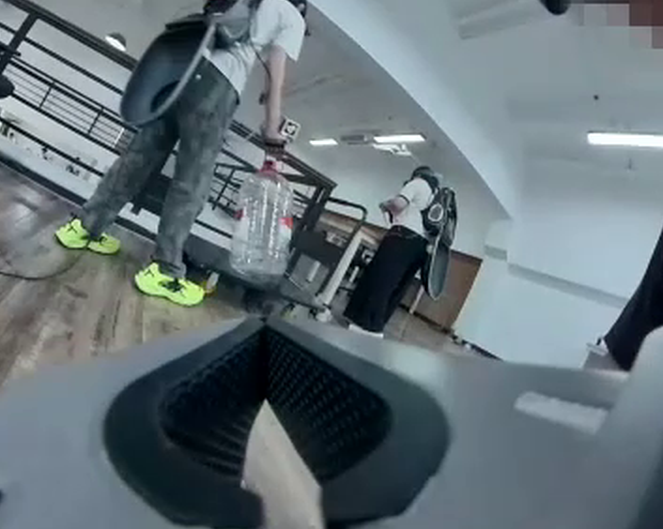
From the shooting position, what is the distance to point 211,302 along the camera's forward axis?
1.301 meters

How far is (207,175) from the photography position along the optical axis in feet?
3.179

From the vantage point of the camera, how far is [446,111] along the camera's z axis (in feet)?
9.468

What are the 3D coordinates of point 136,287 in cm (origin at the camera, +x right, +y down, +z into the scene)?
(-75.6, 13.3, 97.3)

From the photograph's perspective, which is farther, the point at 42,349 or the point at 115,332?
the point at 115,332

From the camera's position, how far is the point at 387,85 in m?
2.455

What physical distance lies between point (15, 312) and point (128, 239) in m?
1.026

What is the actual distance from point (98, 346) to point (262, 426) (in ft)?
1.592

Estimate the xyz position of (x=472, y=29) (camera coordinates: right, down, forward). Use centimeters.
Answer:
(179.7, -248.4, 247.9)

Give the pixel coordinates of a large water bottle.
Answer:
[262,218]

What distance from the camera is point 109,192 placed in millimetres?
902

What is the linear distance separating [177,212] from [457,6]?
3644mm

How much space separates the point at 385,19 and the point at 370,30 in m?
0.266

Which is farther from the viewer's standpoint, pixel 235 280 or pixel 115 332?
pixel 235 280

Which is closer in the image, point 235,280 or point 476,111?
point 235,280

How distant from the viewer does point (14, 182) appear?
32.89 inches

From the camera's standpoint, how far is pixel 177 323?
3.167ft

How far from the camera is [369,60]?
2.155m
